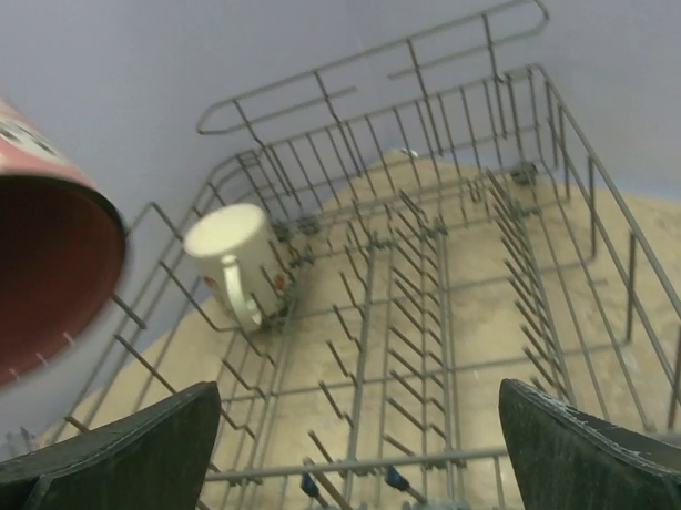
From the viewpoint of this photo, the pink mug at column 7, row 240 is 17.2 cm away.
From the image, the width of the white mug at column 235, row 248 is estimated at 9.5 cm.
Between the white mug at column 235, row 248 and the rack at column 480, row 278, the distance is 28.8 cm.
The range from the camera to the rack at column 480, row 278 is 57.9 cm.
The actual length of the white mug at column 235, row 248 is close to 14.7 cm.
The camera sees the white mug at column 235, row 248 at a depth of 53.7 cm.
